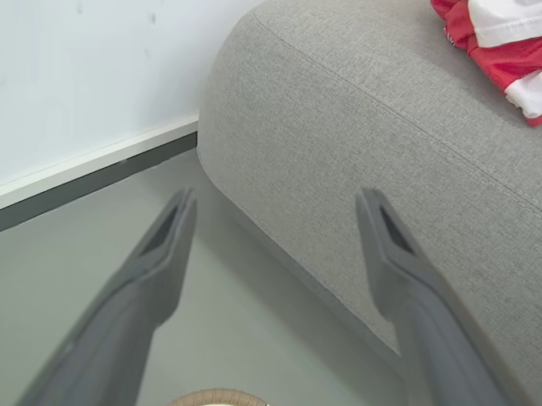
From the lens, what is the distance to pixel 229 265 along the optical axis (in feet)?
1.881

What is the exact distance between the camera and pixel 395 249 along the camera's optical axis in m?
0.099

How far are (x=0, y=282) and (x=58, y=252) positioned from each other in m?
0.073

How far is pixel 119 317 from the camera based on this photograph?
75 millimetres

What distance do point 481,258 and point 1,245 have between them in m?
0.550

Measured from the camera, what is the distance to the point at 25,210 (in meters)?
0.526

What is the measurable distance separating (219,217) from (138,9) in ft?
1.013

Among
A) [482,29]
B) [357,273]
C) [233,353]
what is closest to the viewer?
[482,29]

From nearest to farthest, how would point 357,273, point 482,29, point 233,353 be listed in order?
point 482,29, point 357,273, point 233,353

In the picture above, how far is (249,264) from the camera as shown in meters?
0.581

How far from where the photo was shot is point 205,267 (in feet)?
1.846

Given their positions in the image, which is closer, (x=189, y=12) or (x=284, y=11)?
(x=284, y=11)

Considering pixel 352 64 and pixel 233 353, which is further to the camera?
pixel 233 353

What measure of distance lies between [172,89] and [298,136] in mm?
284

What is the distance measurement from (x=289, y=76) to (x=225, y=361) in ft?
1.113

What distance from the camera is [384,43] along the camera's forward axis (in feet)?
1.243

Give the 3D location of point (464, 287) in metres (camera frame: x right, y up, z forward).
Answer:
(0.163, -0.071, 0.333)

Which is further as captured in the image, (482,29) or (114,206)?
(114,206)

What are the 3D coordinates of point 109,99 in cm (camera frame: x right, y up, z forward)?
(-21.4, 13.8, 52.1)

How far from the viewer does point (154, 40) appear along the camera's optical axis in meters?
0.509

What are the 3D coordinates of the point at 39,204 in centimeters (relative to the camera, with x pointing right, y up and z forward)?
(-31.5, -0.2, 53.8)

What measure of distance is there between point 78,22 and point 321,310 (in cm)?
46.7

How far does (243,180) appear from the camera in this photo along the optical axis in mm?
463
